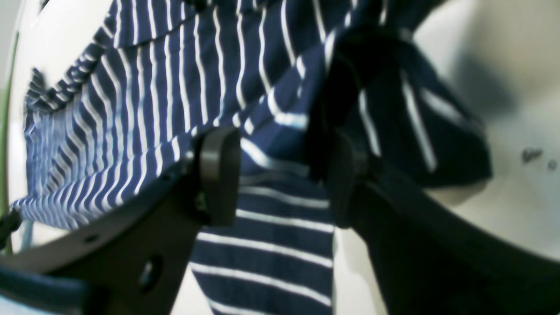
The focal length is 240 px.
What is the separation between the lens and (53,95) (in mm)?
398

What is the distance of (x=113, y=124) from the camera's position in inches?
12.48

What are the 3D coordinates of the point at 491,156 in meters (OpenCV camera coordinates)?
(0.114, -0.001, 0.128)

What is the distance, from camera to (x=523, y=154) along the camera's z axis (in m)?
0.123

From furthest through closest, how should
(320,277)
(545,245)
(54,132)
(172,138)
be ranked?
(54,132) → (172,138) → (320,277) → (545,245)

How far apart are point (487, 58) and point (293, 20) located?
0.129 m

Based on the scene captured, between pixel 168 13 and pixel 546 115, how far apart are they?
13.07 inches

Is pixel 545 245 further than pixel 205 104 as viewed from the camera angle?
No

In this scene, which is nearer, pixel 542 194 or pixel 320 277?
pixel 542 194

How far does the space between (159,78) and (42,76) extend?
35.4 cm

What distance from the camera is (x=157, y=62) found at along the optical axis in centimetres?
27.6

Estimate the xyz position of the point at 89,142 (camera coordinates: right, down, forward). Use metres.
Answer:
(-0.282, -0.022, 0.352)

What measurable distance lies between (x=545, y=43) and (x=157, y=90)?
31.8cm

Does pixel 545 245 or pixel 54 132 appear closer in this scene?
pixel 545 245

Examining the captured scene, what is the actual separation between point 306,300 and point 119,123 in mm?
303

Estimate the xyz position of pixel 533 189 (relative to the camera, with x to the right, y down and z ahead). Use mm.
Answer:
(129, 16, 121)

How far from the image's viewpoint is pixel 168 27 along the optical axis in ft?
0.875

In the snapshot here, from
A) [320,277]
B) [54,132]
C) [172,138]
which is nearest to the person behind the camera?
[320,277]

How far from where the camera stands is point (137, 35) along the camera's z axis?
0.293 meters

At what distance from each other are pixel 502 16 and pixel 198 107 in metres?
0.232

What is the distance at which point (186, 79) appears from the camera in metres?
0.250

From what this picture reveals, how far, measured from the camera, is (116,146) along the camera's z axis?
31.4 centimetres

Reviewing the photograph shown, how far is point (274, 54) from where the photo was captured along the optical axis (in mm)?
194
